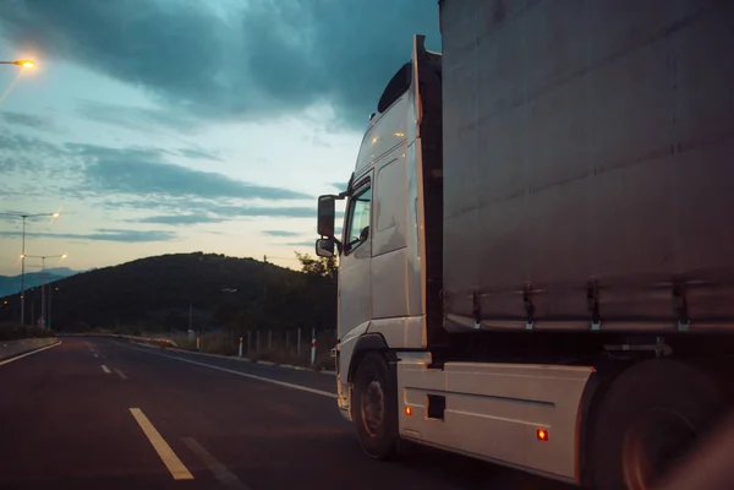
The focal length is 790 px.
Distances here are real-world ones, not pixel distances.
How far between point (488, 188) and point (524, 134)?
0.61 metres

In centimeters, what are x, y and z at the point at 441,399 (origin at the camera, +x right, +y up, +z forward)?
(66, -137, 704)

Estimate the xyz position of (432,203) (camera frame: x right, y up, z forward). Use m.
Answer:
(0.62, 0.39, 7.50)

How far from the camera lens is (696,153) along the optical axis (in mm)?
4078

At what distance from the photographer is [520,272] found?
18.6 feet

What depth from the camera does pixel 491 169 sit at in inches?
242

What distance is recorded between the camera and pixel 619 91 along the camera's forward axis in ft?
15.4

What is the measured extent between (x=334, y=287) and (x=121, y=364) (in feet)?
54.4

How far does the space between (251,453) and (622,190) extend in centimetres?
571

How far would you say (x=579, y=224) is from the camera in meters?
5.05

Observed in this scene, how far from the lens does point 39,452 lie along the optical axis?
907cm

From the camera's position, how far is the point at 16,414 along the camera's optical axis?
12.8 metres

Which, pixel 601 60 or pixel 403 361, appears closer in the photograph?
pixel 601 60

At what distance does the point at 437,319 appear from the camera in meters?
7.31

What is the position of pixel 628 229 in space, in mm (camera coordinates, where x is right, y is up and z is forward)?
(1516, 89, 4613)

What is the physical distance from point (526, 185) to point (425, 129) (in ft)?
7.20

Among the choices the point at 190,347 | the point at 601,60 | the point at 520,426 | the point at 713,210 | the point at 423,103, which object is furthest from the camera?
the point at 190,347

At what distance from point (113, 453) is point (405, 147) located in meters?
4.74

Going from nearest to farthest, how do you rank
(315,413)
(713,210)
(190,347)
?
(713,210) < (315,413) < (190,347)

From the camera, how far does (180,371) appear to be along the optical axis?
24.3m

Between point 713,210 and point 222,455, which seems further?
point 222,455

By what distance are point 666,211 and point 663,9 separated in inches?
43.4
